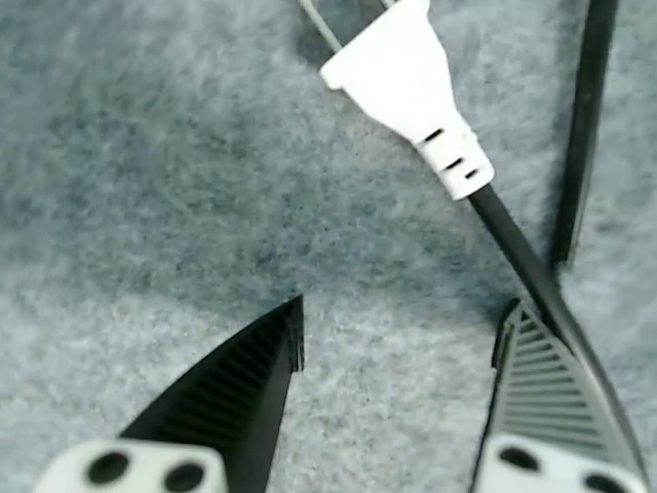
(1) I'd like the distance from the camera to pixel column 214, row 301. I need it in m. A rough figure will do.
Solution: 0.12 m
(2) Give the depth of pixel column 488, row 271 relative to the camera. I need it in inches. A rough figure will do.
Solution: 5 in
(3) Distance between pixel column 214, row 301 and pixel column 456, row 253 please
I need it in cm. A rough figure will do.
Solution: 6 cm
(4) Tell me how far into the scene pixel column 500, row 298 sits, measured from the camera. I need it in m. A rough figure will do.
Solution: 0.12 m
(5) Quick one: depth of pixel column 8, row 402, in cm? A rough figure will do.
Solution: 13 cm
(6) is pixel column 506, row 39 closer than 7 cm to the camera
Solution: no
